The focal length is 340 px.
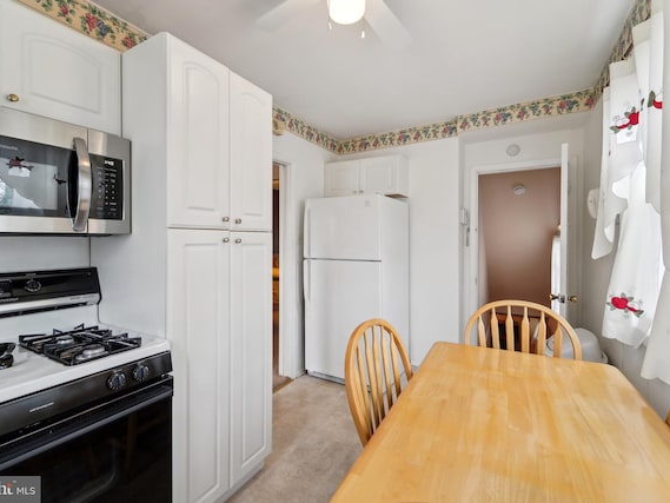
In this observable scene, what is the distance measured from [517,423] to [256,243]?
4.59 feet

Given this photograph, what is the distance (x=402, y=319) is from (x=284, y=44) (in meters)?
2.44

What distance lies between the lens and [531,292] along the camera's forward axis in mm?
4906

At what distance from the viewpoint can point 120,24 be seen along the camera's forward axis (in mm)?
1804

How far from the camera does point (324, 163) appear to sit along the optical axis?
3.61 meters

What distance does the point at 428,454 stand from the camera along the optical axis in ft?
2.60

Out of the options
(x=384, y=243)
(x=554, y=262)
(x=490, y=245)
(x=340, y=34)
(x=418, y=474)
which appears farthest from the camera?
(x=490, y=245)

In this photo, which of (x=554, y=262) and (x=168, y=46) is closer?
(x=168, y=46)

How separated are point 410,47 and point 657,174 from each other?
1.48 meters

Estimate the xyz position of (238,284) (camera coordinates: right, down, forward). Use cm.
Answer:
(-49, 17, 171)

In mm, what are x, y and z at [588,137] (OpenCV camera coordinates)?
(2031, -917, 2700)

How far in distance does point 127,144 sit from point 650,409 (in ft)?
6.97

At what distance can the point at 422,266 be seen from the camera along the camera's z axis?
338cm

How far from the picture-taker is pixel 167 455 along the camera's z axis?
134 centimetres

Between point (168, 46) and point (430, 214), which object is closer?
point (168, 46)

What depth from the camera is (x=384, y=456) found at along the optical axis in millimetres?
782

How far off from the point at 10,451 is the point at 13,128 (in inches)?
40.8

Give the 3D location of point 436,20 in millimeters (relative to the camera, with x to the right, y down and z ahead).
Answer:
(535, -1220, 1780)

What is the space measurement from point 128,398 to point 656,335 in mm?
1795

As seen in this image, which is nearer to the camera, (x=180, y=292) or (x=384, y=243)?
(x=180, y=292)

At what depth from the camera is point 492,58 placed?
2.15m

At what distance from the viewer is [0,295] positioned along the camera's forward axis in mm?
1313

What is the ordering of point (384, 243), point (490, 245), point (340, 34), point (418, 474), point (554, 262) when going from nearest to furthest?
point (418, 474)
point (340, 34)
point (384, 243)
point (554, 262)
point (490, 245)
